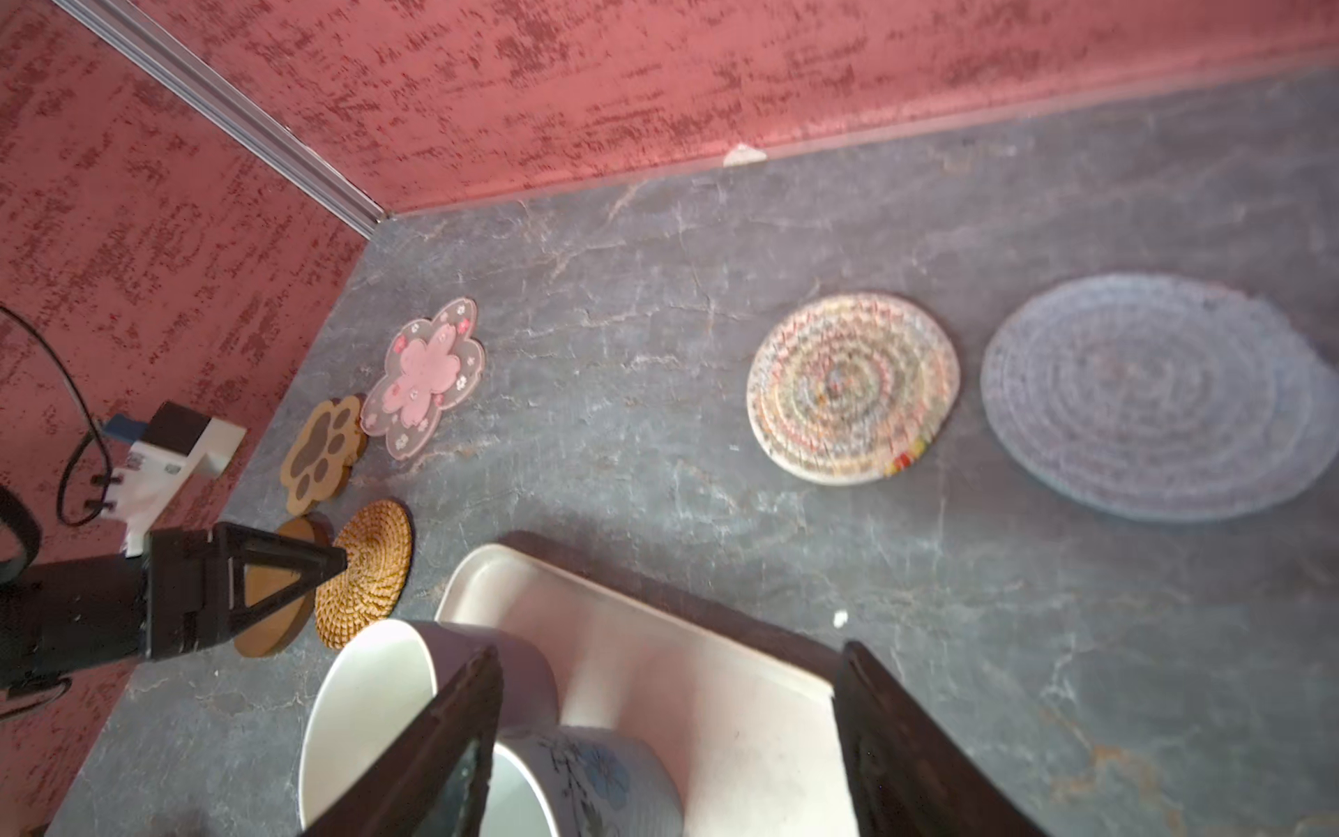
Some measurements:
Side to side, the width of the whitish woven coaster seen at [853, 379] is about 4.0 inches.
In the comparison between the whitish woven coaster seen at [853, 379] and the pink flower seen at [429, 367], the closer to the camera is the whitish woven coaster.
